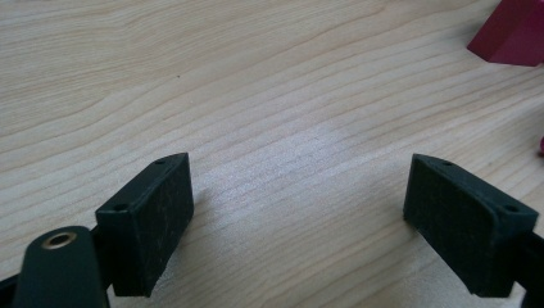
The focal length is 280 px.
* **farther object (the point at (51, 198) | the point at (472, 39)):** The point at (472, 39)
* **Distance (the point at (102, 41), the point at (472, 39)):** 7.5 inches
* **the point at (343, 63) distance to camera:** 5.4 inches
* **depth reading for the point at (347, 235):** 3.9 inches
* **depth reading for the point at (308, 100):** 5.0 inches
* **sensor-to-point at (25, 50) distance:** 5.6 inches
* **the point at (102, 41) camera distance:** 5.7 inches
